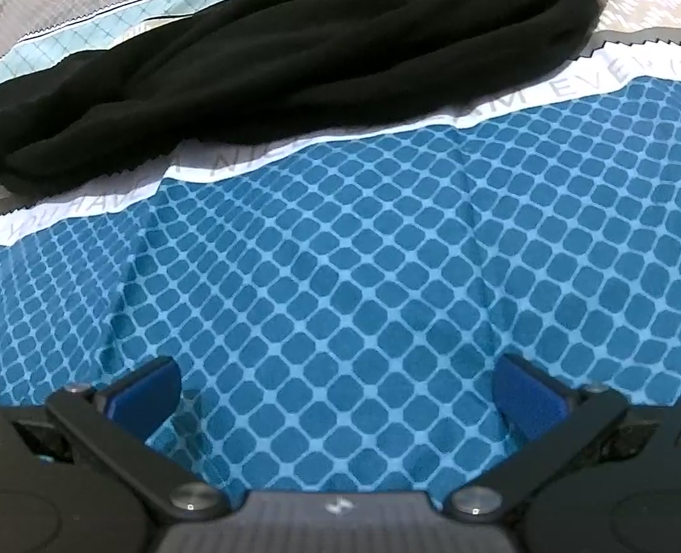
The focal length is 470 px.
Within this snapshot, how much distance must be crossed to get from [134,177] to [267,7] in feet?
0.475

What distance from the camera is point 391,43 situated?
0.759 feet

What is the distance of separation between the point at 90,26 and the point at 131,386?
491mm

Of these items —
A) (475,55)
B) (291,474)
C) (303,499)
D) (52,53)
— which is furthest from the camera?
(52,53)

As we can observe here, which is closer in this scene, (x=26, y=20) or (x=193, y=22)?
(x=193, y=22)

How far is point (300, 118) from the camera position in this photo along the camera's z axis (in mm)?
246

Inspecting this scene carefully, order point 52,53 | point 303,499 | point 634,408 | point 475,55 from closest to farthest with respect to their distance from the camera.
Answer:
point 303,499 < point 634,408 < point 475,55 < point 52,53

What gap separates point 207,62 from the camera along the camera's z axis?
247 millimetres

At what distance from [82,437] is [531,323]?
14.3cm

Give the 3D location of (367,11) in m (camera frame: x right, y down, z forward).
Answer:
(0.016, -0.152, 0.244)

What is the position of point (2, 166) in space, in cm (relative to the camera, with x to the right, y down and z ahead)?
(-22.8, -7.0, 25.5)

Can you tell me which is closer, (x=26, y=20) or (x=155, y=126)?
(x=155, y=126)

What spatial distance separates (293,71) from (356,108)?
3.9 cm

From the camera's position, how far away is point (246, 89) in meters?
0.233

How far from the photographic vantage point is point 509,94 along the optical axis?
0.770 ft

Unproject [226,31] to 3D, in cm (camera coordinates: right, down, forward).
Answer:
(-7.1, -15.3, 26.4)

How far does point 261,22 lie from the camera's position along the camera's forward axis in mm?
259

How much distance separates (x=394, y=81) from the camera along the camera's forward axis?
0.758 feet

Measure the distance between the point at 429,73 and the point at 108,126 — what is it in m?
0.181

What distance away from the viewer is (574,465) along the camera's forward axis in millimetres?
67

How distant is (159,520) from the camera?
57 mm

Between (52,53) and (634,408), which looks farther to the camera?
(52,53)

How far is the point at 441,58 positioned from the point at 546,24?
72 millimetres
